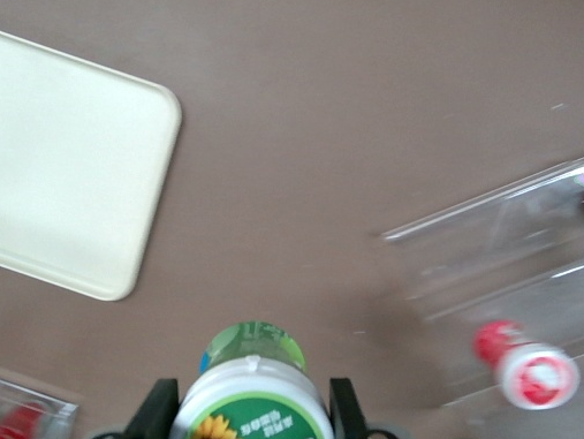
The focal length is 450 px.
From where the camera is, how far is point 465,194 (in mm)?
527

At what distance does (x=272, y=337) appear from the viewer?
19.6cm

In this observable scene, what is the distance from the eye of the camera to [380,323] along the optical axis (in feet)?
1.793

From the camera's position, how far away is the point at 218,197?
53.1 cm

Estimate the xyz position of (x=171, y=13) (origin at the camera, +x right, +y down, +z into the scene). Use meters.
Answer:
(-0.137, -0.233, 0.507)

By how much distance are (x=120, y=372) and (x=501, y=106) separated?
1.858ft

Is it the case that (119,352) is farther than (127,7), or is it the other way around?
(119,352)

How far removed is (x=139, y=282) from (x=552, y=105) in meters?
0.529

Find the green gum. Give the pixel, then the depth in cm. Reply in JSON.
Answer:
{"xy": [251, 431], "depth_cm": 13.1}

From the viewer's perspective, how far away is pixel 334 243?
0.536 metres

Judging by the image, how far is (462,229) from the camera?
53.2 centimetres

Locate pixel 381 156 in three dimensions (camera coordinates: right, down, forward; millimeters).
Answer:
(104, -73, 524)

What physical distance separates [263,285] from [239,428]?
0.412 m

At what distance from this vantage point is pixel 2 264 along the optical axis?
1.774ft

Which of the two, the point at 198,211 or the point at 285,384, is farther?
the point at 198,211

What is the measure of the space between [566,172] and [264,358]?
507mm

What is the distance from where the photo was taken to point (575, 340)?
543 mm

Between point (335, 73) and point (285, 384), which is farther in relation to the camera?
point (335, 73)
